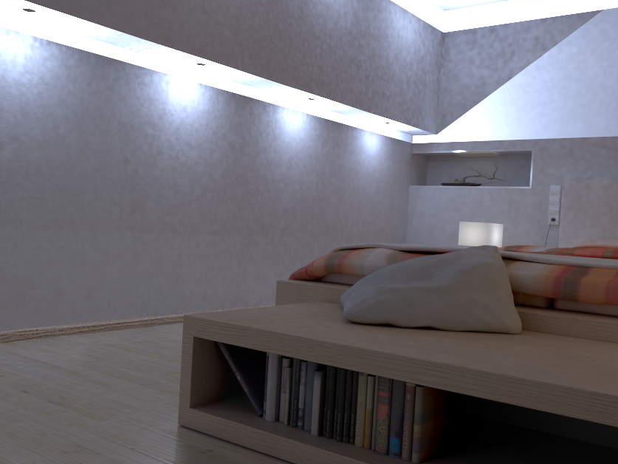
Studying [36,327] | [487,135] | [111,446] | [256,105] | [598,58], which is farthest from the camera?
[487,135]

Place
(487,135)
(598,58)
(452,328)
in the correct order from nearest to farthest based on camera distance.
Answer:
(452,328), (598,58), (487,135)

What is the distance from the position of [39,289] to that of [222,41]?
1.53m

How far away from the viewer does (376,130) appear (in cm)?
506

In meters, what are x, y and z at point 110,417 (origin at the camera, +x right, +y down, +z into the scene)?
(-0.56, 0.52, 1.83)

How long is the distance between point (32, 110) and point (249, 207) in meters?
1.45

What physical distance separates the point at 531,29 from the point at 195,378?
4.19 meters

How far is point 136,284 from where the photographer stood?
332 cm

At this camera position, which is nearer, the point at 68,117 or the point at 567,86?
the point at 68,117

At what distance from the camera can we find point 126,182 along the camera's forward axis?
3.24 meters

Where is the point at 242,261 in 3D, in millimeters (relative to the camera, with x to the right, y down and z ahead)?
(-399, 180, 3933)

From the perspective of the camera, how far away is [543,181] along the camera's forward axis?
15.9ft

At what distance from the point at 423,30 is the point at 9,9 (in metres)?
3.28

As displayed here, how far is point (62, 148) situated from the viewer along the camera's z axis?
9.71 feet

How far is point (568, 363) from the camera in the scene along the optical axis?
140 centimetres

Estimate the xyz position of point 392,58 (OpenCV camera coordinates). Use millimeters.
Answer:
(604, -1253, 4758)

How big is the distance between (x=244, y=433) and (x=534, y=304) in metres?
0.96

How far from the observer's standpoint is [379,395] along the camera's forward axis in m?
1.49

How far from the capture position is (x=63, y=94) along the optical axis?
2949mm

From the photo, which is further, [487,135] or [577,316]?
[487,135]

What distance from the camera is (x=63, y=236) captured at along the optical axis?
298 cm

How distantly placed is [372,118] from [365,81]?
0.36 m

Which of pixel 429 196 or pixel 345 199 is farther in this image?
pixel 429 196
